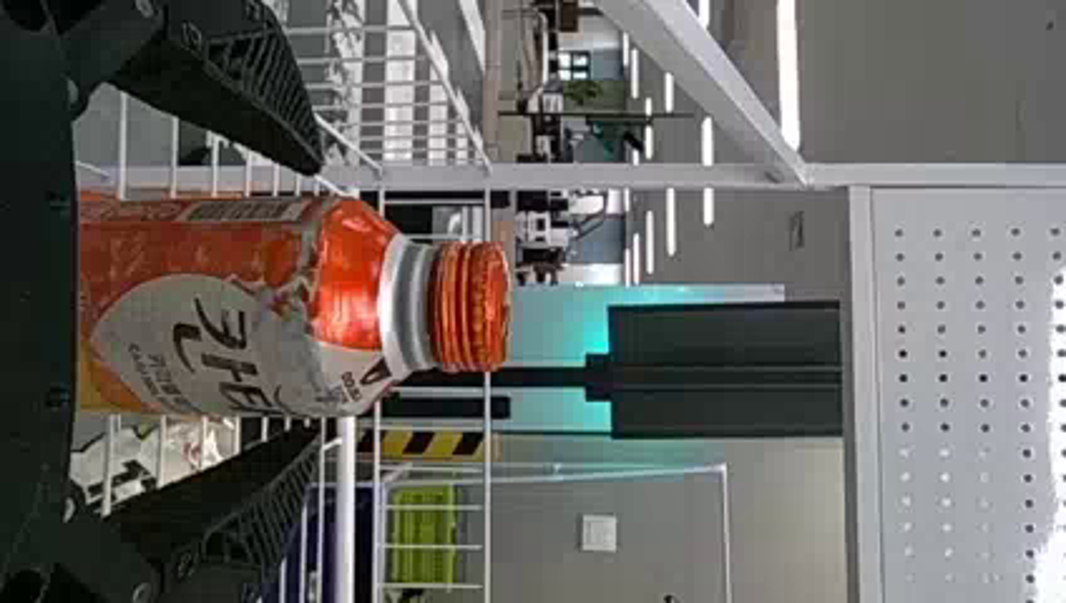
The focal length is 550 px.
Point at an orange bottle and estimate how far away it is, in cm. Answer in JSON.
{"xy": [267, 307], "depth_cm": 13.1}
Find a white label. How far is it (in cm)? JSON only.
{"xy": [209, 358], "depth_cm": 13.6}
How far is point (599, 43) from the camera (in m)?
11.18
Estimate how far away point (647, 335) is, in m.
1.34
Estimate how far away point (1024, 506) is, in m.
0.35
